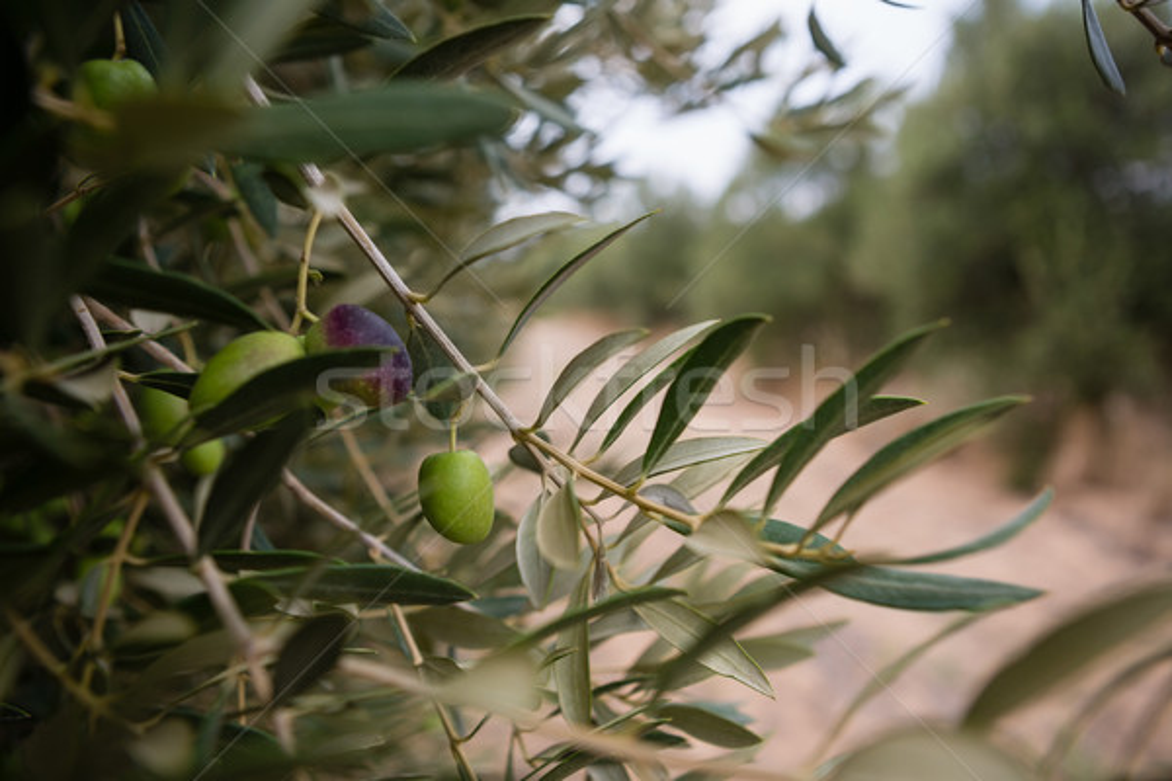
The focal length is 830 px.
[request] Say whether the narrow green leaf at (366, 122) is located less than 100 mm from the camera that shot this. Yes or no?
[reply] No.
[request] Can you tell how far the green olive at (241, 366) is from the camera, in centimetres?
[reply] 15.9 cm.
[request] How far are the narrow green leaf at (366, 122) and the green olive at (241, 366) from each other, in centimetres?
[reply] 6.0 cm.
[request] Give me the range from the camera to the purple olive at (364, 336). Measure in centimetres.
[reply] 17.3 cm.
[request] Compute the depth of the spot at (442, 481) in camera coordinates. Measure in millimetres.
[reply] 183 mm.
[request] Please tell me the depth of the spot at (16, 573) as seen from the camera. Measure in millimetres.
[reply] 139 mm.
